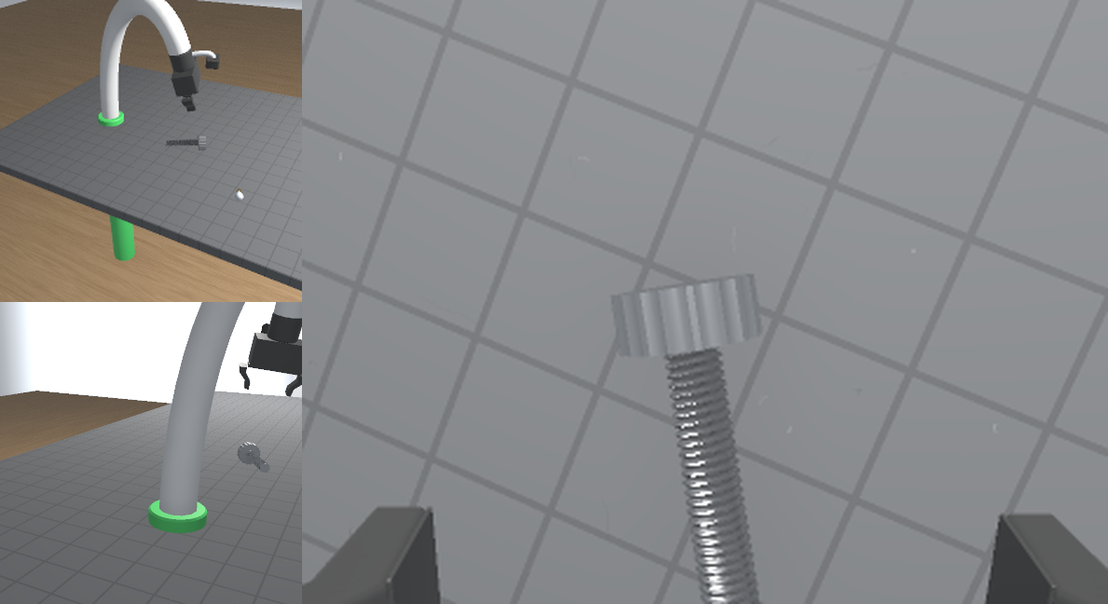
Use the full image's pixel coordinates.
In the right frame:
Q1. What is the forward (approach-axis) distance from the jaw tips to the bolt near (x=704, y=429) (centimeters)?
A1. Approximately 13.2 centimeters

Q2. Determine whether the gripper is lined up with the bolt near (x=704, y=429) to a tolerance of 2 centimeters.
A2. No

